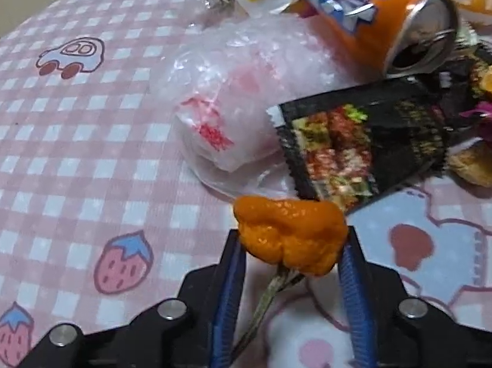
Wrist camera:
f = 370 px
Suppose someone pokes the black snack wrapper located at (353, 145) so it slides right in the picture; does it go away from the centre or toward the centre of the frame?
Away from the centre.
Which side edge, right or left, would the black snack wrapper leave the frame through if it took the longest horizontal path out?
Left.
